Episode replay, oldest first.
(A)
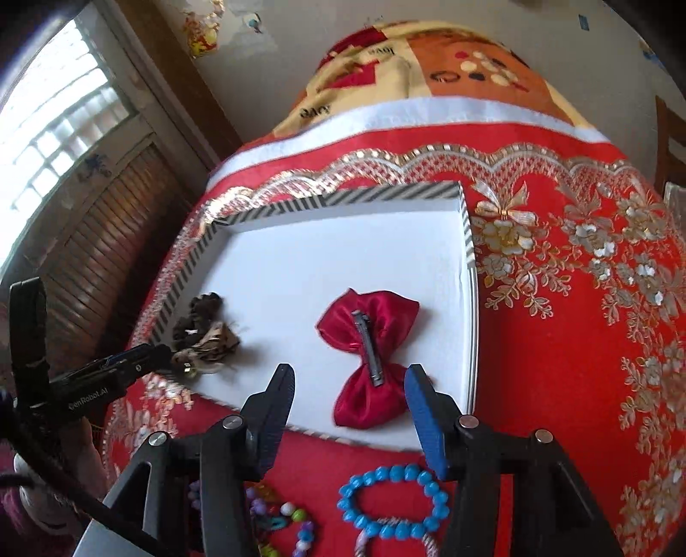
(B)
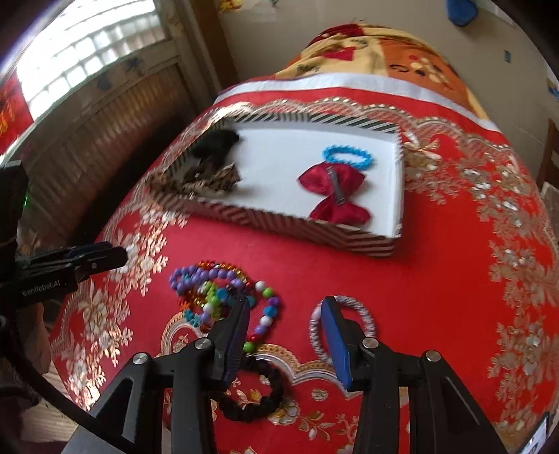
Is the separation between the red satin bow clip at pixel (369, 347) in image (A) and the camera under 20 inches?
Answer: Yes.
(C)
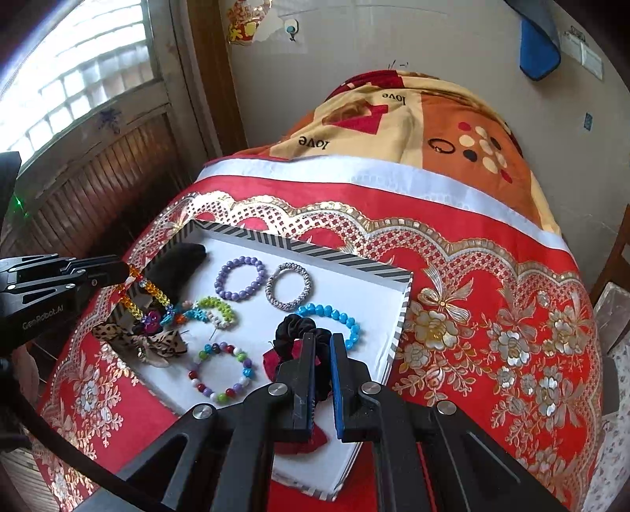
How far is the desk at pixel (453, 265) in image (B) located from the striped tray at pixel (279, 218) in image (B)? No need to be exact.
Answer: 7 inches or so.
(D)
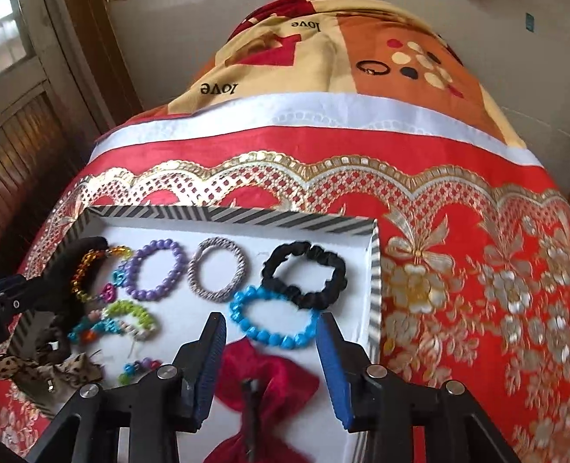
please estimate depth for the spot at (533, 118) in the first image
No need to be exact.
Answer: It's 9 inches away.
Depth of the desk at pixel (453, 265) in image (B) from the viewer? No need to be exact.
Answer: Maybe 7 inches.
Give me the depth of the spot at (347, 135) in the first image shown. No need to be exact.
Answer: 12 inches, roughly.
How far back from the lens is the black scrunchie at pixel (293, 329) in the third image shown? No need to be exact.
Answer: The depth is 5 inches.
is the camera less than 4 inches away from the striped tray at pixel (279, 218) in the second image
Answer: No.
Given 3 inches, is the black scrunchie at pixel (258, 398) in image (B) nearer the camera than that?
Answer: No.
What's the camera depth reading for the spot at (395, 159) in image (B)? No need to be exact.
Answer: Close to 10 inches.
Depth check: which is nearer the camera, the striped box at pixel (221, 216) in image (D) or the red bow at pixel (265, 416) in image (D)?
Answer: Pretty sure it's the red bow.
